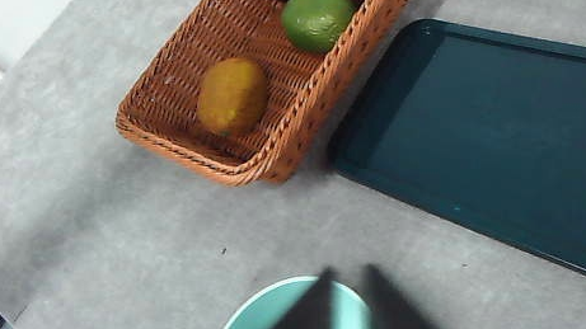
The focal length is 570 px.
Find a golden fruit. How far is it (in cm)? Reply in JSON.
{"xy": [233, 95], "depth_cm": 47.8}
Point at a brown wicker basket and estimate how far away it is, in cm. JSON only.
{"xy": [187, 116], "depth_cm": 54.8}
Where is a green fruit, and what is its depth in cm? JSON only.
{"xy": [319, 17], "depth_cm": 47.9}
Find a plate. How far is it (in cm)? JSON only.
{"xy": [542, 150], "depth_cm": 39.8}
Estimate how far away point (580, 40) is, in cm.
43.7
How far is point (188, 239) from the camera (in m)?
0.487
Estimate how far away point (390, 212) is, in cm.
42.4
